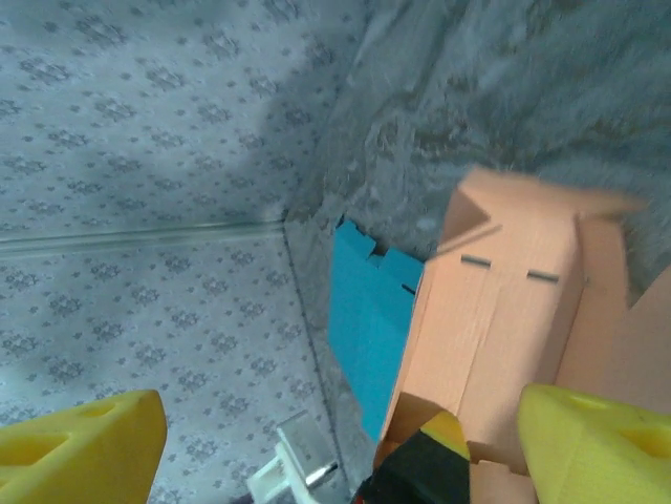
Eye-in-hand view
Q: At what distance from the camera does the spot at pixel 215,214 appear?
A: The spot at pixel 215,214 sits about 0.839 m away.
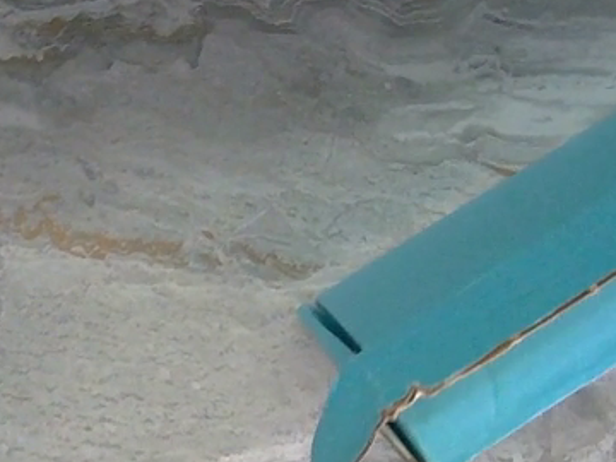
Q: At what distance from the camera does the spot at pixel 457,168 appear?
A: The spot at pixel 457,168 sits about 0.265 m away.
